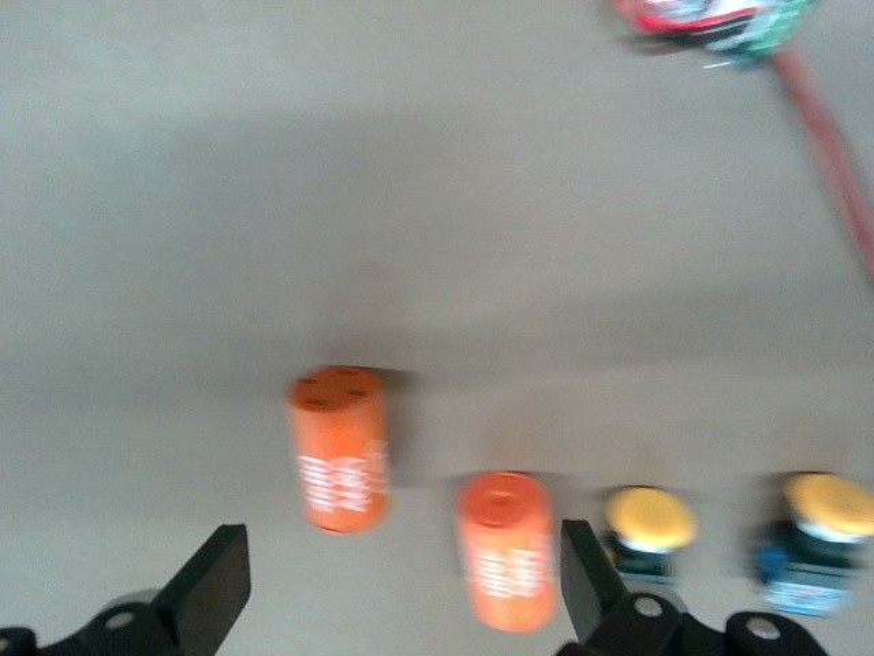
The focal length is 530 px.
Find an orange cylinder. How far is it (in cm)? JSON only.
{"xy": [335, 403], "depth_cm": 25.7}
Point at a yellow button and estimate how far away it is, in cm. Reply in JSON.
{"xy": [833, 502], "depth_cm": 26.8}
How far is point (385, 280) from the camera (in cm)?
26.0
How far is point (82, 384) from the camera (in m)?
0.308
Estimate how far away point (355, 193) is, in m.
0.243
